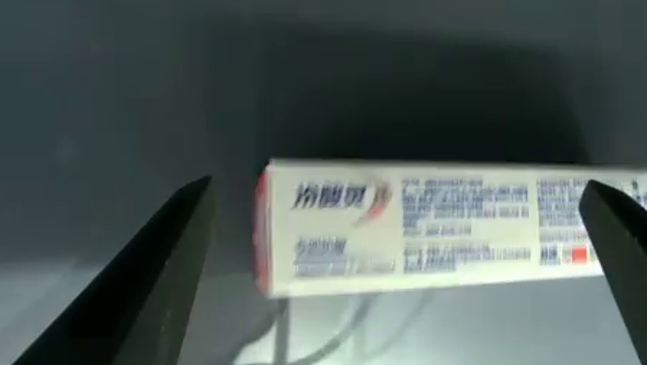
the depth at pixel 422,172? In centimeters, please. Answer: 17.2 cm.
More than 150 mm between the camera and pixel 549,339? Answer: Yes.
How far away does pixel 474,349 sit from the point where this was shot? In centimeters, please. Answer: 22.6 cm.
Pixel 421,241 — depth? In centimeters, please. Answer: 16.9 cm.
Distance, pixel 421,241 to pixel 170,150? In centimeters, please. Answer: 11.9 cm.
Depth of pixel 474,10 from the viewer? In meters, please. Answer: 0.259 m.
